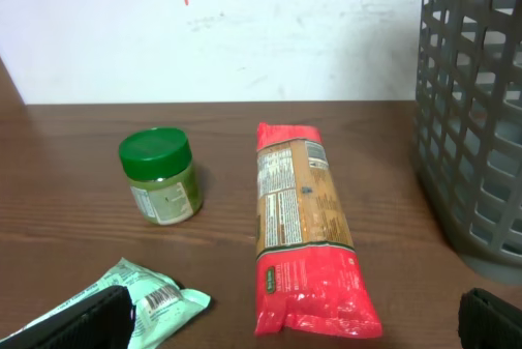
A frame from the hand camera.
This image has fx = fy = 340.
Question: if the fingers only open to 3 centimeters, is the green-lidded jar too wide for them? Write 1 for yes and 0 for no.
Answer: 1

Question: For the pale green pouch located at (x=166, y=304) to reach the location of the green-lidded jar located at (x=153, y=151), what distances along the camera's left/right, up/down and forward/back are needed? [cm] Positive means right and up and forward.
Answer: [-4.2, 11.8, 7.6]

